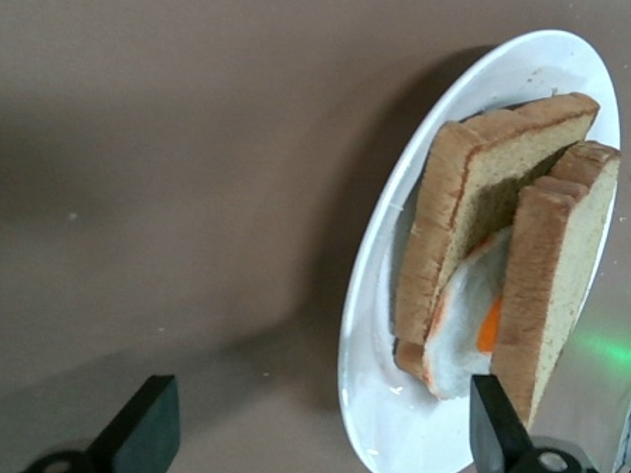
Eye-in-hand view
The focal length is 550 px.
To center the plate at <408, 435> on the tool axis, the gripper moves 3 cm right and 6 cm down.
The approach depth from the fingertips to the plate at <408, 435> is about 8 cm.
